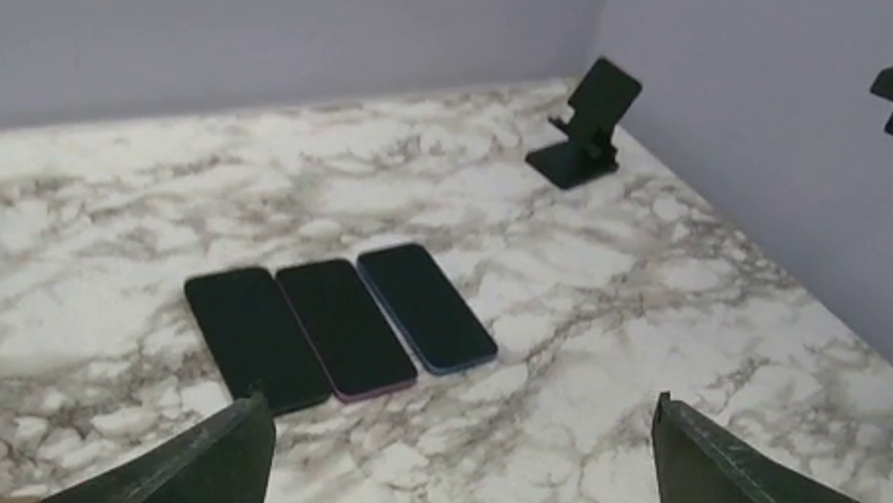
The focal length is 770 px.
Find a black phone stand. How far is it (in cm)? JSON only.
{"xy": [604, 95], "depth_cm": 87.2}
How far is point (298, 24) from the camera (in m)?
0.80
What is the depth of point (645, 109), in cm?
105.9
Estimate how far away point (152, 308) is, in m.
0.60
